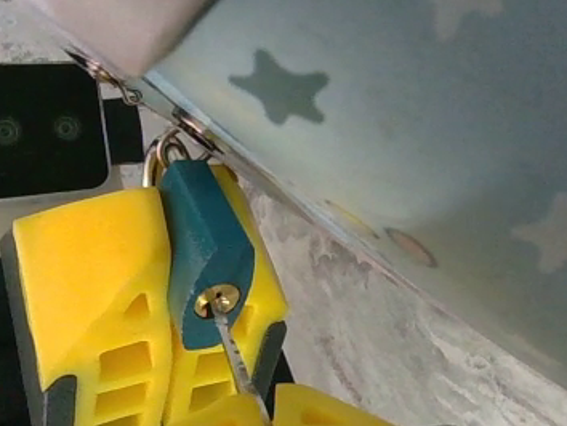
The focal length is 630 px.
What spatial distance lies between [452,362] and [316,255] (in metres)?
0.174

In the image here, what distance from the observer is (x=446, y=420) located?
0.267 meters

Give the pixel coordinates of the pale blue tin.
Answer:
(468, 122)

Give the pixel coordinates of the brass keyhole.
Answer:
[213, 303]

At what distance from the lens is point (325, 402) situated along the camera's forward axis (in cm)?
8.6

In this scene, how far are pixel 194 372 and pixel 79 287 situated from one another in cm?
2.9

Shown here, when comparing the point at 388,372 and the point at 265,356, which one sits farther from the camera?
the point at 388,372

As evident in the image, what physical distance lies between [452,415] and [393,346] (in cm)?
5.7

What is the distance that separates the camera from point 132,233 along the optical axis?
112 mm

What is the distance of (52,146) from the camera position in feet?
0.555

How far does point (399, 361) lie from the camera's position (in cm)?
30.7

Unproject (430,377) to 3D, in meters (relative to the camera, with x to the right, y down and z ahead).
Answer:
(0.063, 0.071, 0.277)

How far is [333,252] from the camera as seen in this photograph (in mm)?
386

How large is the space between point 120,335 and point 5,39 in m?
0.742

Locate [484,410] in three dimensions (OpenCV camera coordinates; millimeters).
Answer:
(75, 73, 238)

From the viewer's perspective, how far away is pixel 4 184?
16.2cm

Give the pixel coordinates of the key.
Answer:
[236,359]

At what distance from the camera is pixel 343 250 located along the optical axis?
37.0cm

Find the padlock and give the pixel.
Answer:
(197, 231)
